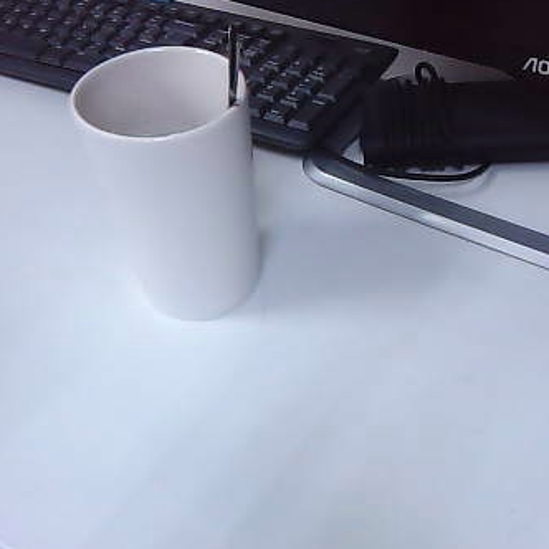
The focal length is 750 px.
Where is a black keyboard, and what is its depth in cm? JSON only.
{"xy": [35, 27], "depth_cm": 61.3}
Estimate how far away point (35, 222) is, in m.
0.489
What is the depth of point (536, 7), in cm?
39.8
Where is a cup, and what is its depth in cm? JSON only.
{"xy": [167, 144], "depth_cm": 33.8}
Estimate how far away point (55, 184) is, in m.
0.515
